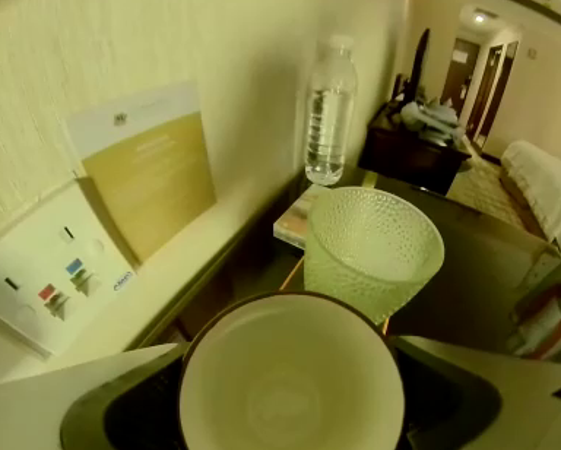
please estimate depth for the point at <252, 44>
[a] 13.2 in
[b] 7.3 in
[b]

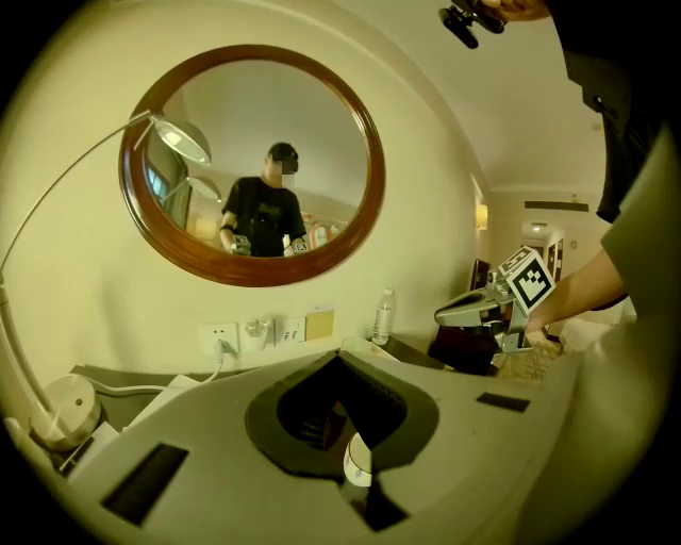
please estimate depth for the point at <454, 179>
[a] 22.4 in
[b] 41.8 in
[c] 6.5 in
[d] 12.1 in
[b]

